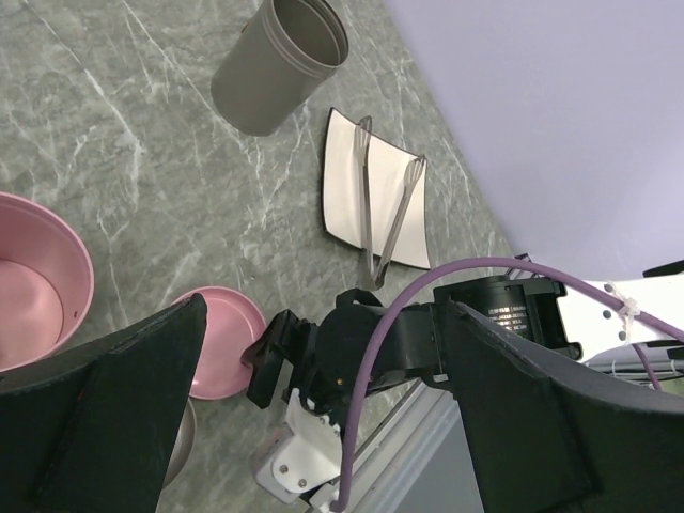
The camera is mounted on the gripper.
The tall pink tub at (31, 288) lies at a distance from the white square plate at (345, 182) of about 40.7 cm.
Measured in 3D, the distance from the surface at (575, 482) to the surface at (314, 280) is 49.6 cm.
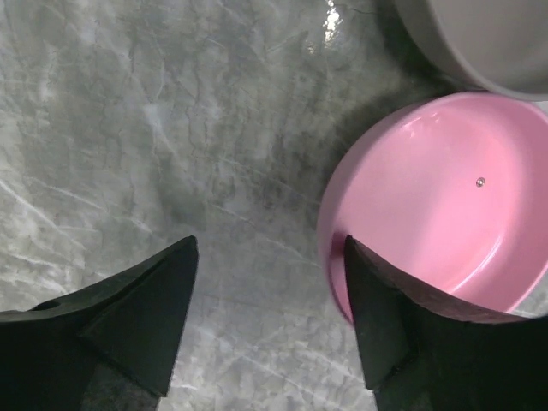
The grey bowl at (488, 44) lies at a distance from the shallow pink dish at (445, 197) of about 6.4 cm.
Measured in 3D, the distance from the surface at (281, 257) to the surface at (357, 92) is 8.6 cm.
